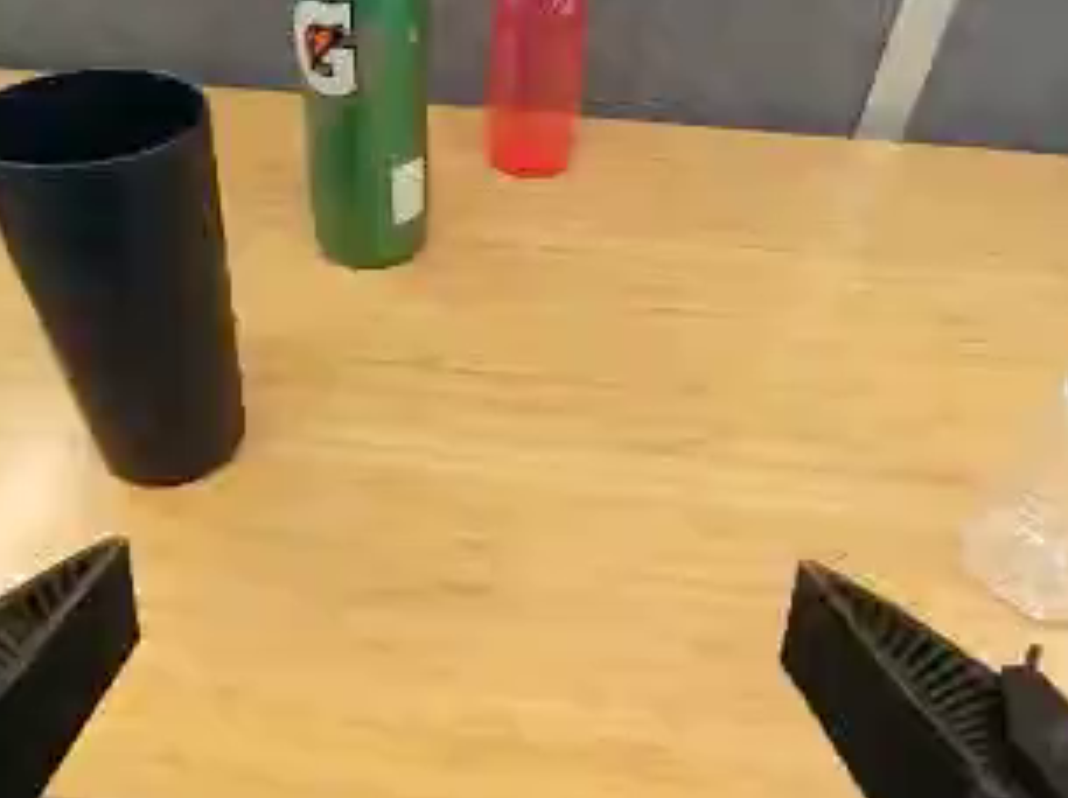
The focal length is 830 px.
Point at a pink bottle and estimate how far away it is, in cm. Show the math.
Location: (534, 57)
Opposite edges: (488, 43), (583, 43)
Size in pixels = 583 - 488 = 95 px
Real size: about 6.6 cm
Distance from the camera = focal length * real size / size in pixels = 830 * 6.6 / 95 = 57.7 cm
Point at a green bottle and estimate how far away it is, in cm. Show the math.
Location: (365, 99)
Opposite edges: (299, 61), (425, 61)
Size in pixels = 425 - 299 = 126 px
Real size: about 7.0 cm
Distance from the camera = focal length * real size / size in pixels = 830 * 7.0 / 126 = 46.1 cm
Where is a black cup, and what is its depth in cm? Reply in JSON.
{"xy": [120, 285], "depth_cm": 31.7}
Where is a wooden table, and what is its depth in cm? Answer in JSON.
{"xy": [607, 351], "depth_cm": 48.5}
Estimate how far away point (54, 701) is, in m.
0.148
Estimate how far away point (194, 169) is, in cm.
31.0
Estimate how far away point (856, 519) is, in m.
0.397
